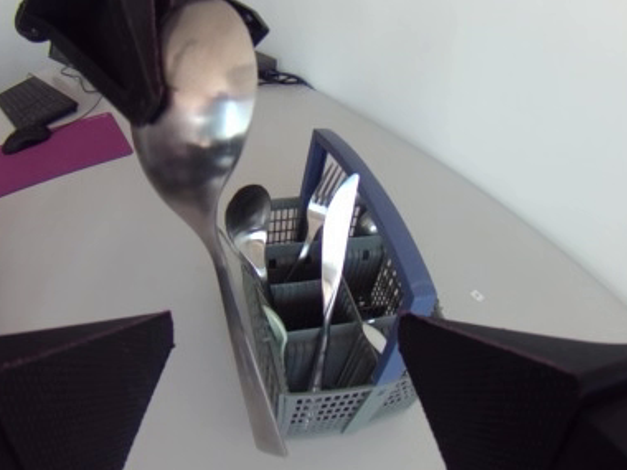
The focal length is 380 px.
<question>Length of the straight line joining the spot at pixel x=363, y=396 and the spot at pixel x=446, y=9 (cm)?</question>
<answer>The distance is about 73.1 centimeters.</answer>
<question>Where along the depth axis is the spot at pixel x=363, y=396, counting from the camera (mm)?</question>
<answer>Roughly 263 millimeters.</answer>
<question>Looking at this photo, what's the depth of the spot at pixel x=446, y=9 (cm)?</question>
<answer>63.6 centimeters from the camera.</answer>
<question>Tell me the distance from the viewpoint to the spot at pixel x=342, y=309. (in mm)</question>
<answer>The depth is 322 millimeters.</answer>
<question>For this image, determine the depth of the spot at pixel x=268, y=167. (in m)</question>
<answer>That's 0.673 meters.</answer>
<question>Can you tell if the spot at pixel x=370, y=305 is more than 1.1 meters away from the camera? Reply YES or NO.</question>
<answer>NO</answer>
